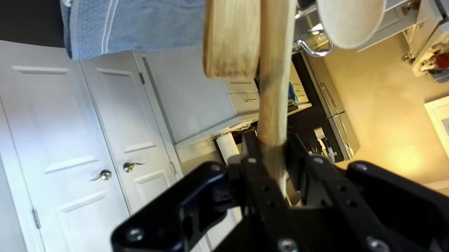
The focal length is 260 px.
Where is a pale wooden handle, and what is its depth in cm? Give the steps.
Pixel: (278, 75)
Edges: (260, 96), (287, 97)
Size in pixels = sqrt((287 - 260)**2 + (97 - 96)**2) = 27 px
Real size ~ 1.6 cm
Distance = focal length * real size / size in pixels = 260 * 1.6 / 27 = 15.4 cm
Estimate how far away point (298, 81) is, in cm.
329.6
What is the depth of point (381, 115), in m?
3.65
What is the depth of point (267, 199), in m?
0.09
